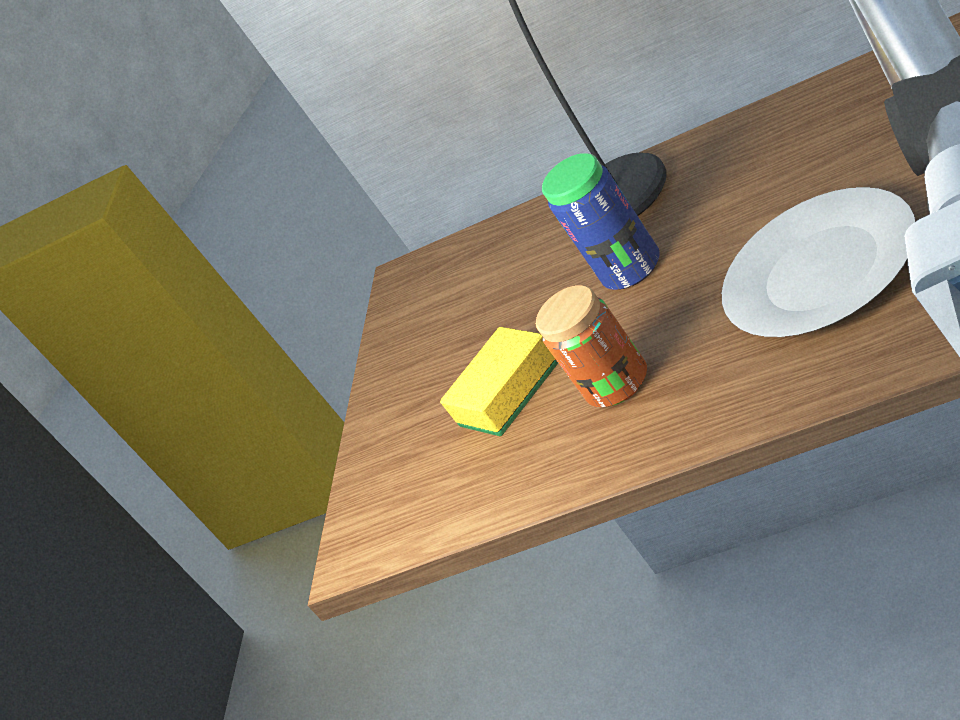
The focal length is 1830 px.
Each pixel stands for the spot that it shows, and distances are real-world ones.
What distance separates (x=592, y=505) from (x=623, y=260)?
0.998ft

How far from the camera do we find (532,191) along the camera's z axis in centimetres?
230.3

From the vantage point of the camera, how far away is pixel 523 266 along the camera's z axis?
2064mm

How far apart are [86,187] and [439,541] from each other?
147.6 centimetres

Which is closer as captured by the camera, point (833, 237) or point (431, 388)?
point (833, 237)

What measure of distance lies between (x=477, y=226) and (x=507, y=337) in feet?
1.021

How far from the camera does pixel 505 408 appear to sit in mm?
1856

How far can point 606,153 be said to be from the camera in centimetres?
225.6

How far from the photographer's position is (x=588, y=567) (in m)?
2.839

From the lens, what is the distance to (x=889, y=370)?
1.616 m

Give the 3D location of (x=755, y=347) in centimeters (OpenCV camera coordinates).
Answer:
(26.2, -1.2, 174.0)

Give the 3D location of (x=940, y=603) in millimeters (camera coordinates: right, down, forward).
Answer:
(607, 321, 2415)

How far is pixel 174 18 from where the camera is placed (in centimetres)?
468.4

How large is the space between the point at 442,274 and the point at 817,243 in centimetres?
51.5

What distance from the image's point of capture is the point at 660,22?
6.988 ft

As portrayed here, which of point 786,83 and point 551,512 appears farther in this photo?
point 786,83

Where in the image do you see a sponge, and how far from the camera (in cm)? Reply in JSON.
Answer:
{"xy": [499, 381], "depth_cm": 185.6}

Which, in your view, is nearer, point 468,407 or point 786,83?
point 468,407
